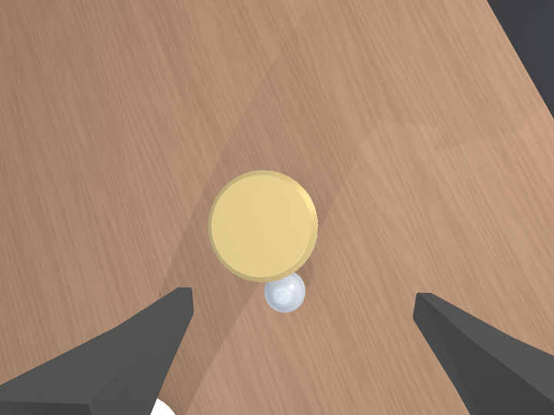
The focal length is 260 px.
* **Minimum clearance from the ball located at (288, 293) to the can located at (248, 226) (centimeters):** 0.8
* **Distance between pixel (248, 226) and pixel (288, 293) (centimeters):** 9.6
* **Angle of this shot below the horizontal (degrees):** 81
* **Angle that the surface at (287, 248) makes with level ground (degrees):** 0
